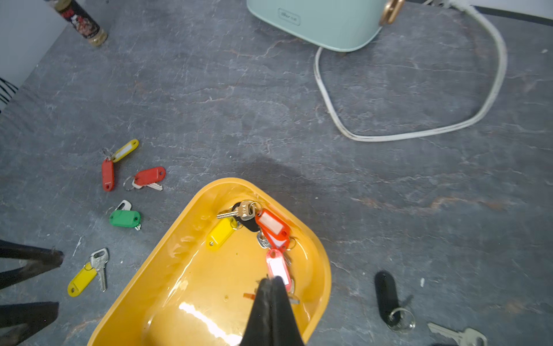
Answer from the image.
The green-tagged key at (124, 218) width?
~4.6 centimeters
